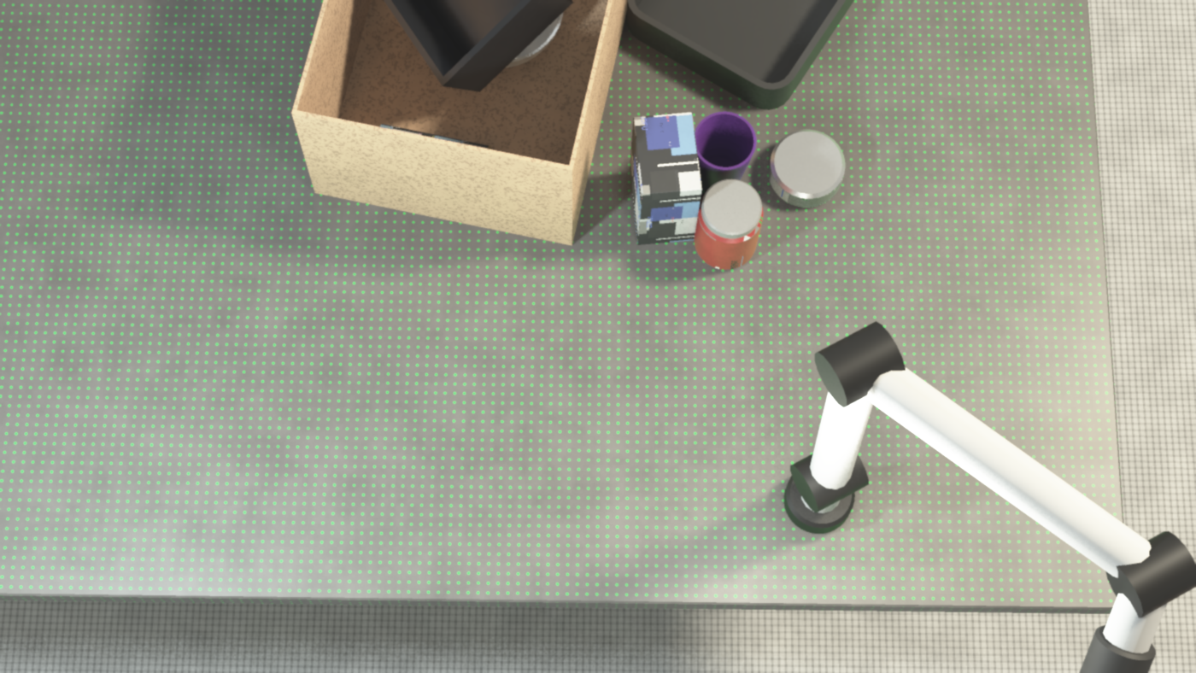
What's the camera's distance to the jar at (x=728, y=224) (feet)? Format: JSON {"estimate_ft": 7.7}
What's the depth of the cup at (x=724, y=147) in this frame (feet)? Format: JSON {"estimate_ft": 8.0}
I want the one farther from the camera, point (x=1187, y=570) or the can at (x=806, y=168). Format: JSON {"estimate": "can at (x=806, y=168)"}
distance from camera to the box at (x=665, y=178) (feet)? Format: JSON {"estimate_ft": 7.6}
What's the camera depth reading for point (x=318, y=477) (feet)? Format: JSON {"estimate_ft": 7.7}
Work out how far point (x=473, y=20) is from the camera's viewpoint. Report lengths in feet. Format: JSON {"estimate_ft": 8.0}
